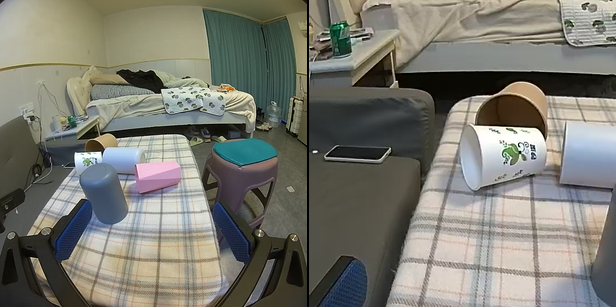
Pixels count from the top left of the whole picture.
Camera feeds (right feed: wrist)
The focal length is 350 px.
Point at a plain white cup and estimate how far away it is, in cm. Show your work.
Pixel: (606, 154)
Edges: (605, 189), (613, 125)
Size in the image = sqrt((613 - 605)^2 + (189 - 125)^2) = 64 px
True size: about 7.0 cm
Distance from the camera = focal length * true size / size in the image = 350 * 7.0 / 64 = 38.3 cm
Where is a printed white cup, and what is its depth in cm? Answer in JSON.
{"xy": [503, 156], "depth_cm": 35.9}
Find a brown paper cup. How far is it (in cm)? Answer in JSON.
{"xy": [512, 110], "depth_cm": 43.0}
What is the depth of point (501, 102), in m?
0.42
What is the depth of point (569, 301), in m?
0.26
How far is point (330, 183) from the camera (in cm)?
71.5
